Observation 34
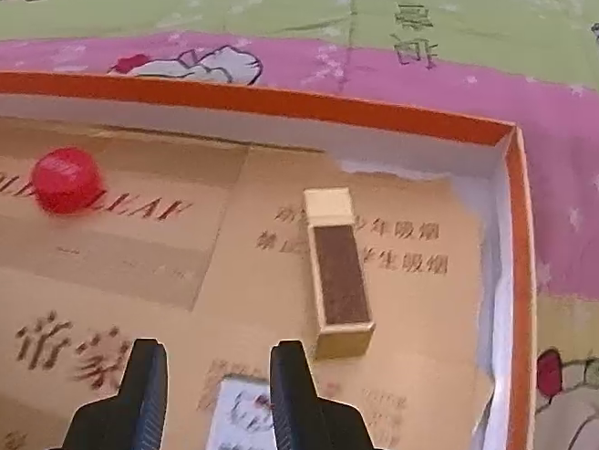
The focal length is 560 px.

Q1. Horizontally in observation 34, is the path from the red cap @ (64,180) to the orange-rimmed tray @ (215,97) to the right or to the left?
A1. Right

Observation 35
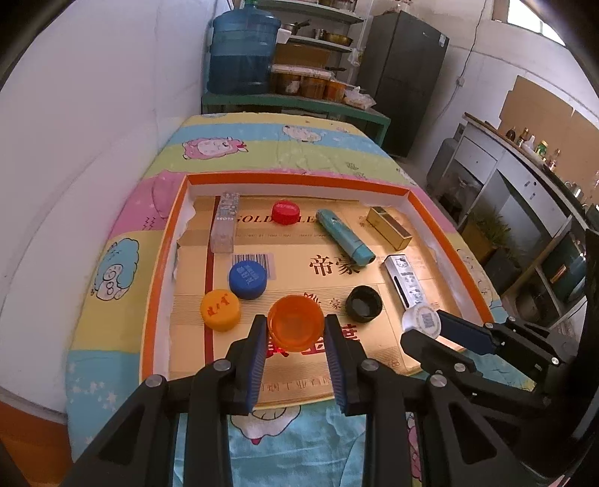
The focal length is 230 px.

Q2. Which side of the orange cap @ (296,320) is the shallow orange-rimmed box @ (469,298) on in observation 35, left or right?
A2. Right

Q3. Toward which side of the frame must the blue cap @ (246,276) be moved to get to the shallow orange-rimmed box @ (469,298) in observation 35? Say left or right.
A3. Right

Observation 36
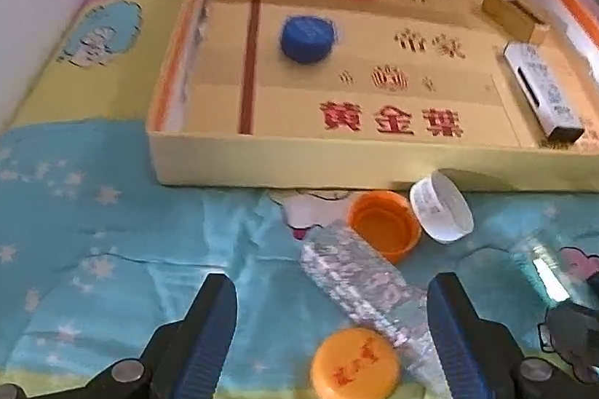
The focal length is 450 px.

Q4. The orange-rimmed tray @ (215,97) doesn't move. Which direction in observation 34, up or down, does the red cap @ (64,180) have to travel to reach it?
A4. Up

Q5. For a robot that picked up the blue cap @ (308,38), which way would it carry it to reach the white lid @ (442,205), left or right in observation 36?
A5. Right

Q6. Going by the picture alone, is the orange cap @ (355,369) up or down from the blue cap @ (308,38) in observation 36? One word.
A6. Down

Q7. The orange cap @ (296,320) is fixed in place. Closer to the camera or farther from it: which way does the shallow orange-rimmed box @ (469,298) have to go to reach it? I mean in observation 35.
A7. Closer

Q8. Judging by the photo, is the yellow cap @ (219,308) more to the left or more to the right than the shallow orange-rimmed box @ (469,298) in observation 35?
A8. Left

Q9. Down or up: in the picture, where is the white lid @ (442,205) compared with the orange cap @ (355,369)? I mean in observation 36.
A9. Up

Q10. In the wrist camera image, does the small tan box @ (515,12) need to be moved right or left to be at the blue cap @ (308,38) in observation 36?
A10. Left

